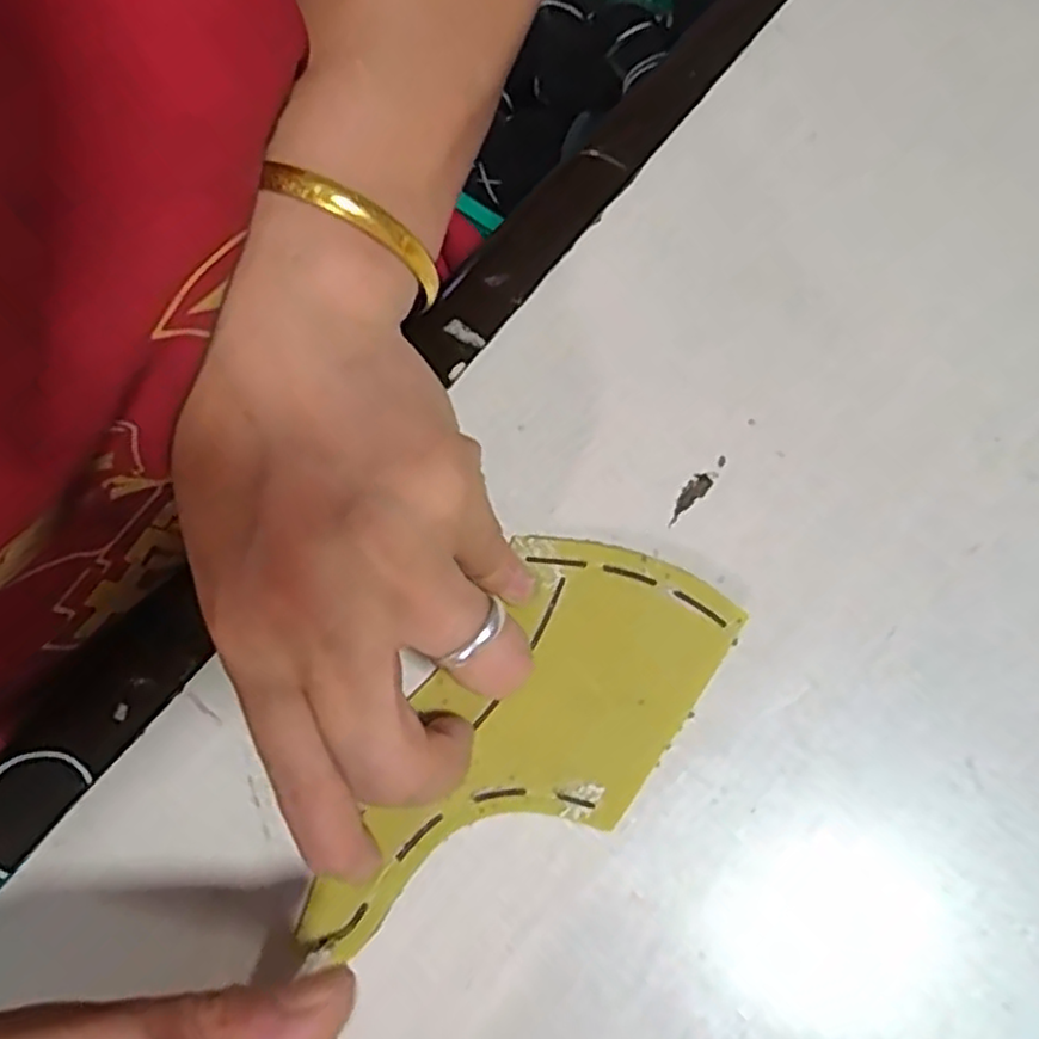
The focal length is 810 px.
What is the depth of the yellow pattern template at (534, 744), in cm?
23.6
